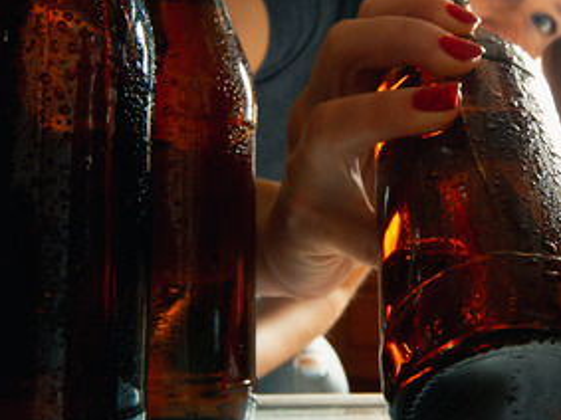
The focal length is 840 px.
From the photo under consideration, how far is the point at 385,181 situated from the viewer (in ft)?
1.50

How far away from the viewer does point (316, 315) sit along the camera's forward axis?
1.25 metres

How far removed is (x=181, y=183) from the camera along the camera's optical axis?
54 centimetres

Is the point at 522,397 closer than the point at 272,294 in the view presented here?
Yes

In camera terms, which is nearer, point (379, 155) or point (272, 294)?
point (379, 155)

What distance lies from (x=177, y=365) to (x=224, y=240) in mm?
82

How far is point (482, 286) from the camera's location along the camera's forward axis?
0.33m

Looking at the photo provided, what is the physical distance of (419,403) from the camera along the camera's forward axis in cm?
34

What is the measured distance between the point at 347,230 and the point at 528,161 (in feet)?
1.22

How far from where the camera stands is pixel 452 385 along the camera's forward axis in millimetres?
336

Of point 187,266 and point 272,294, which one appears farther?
point 272,294

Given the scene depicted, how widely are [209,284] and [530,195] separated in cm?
24

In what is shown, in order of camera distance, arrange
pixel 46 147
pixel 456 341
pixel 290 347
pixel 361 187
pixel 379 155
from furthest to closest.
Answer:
pixel 290 347, pixel 361 187, pixel 379 155, pixel 46 147, pixel 456 341

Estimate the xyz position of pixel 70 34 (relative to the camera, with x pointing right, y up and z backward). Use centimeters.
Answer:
(-9, 8, -40)

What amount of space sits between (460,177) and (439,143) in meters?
0.03

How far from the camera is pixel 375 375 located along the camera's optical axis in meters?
2.41

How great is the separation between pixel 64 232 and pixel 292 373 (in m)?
1.20

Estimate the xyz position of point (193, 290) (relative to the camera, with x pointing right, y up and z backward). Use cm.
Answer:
(-5, -5, -54)

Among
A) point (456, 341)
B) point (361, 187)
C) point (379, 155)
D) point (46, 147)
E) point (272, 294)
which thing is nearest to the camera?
point (456, 341)

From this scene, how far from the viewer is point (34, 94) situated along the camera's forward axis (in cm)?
38

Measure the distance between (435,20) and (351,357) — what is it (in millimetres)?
1924

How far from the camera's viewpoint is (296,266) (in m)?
0.90

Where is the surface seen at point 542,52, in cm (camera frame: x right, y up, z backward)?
(52, 31, -159)
